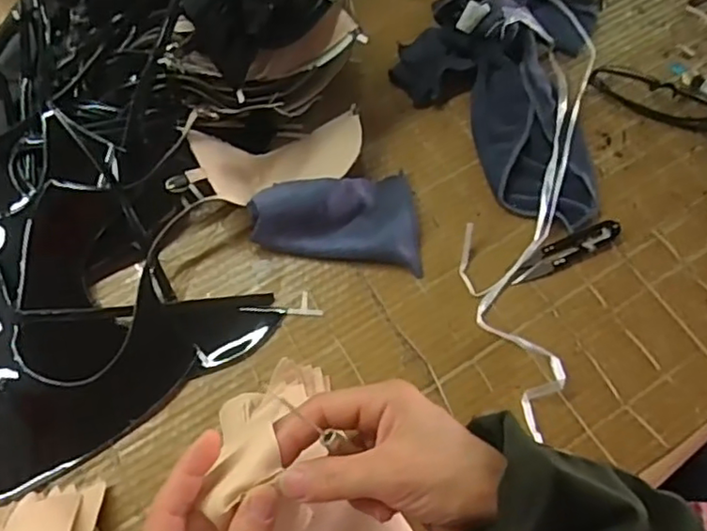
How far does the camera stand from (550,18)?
0.65m

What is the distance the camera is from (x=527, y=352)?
501 millimetres

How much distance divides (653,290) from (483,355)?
15.9 centimetres

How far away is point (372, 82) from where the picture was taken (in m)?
0.61

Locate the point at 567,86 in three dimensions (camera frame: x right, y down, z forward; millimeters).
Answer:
(202, -168, 601)

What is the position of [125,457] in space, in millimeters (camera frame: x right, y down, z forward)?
(-172, 145, 459)

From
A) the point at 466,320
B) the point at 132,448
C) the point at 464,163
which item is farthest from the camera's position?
the point at 464,163

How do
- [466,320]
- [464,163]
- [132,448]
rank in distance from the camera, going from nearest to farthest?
[132,448] → [466,320] → [464,163]

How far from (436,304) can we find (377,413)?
210mm

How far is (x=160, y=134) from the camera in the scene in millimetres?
524

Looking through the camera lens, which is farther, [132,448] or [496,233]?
[496,233]

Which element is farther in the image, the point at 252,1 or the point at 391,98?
the point at 391,98

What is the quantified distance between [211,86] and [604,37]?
39.4cm

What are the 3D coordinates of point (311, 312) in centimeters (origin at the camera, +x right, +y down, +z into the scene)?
(-3.5, 3.9, 51.0)

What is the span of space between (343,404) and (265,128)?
0.33 metres

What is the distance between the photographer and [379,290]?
1.714 ft

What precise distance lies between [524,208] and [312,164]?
0.19m

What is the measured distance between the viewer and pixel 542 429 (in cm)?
47.0

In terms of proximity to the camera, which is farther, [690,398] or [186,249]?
[186,249]

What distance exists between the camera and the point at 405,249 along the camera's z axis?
20.57 inches

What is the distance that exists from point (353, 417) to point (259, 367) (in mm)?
181

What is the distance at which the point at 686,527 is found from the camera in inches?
12.48

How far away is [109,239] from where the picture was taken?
50.5 cm
